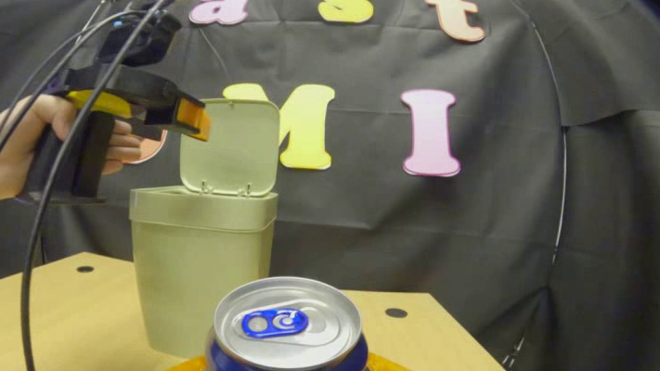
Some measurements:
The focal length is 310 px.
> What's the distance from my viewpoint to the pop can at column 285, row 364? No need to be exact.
About 7 centimeters from the camera.
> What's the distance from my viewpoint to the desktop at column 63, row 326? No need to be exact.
About 32 centimeters from the camera.
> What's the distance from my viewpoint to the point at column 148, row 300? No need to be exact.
About 35 centimeters from the camera.
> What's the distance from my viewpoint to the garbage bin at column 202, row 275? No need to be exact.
About 36 centimeters from the camera.
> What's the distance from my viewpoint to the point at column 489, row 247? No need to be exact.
About 79 centimeters from the camera.
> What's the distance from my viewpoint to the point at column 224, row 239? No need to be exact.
About 36 centimeters from the camera.
